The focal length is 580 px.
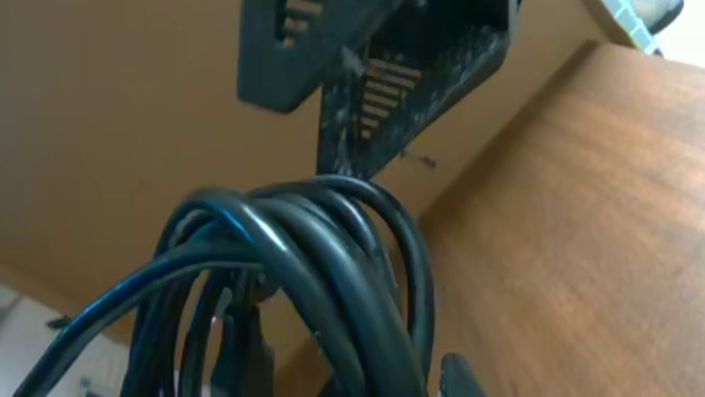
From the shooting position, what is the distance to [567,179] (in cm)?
66.9

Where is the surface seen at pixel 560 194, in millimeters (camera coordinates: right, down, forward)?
(248, -5, 662)

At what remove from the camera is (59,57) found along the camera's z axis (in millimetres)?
734

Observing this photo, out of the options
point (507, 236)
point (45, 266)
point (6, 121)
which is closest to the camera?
point (507, 236)

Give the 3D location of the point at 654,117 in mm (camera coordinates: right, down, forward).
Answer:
(340, -90, 610)

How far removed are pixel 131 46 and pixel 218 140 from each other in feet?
0.514

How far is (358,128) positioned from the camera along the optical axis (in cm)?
19.2

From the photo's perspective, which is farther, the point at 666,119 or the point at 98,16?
the point at 98,16

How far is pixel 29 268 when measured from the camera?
32.95 inches

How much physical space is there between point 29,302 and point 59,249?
0.089 meters

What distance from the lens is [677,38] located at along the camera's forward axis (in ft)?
6.348

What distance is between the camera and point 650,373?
44.1 centimetres

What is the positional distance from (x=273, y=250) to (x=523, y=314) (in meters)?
0.554

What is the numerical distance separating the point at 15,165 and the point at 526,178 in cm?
65.8

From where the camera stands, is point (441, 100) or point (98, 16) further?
point (98, 16)

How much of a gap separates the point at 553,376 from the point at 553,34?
1.684 feet

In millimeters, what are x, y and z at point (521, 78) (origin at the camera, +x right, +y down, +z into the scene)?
(252, -178, 830)

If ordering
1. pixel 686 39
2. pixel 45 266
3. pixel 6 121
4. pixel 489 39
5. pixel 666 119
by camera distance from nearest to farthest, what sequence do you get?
pixel 489 39 < pixel 666 119 < pixel 6 121 < pixel 45 266 < pixel 686 39

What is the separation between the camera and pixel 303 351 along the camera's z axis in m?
0.932

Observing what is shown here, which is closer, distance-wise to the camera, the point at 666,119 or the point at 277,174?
the point at 666,119

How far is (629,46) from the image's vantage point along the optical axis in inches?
29.96

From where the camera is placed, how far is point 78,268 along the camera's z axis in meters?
0.847

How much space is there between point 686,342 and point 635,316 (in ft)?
0.180
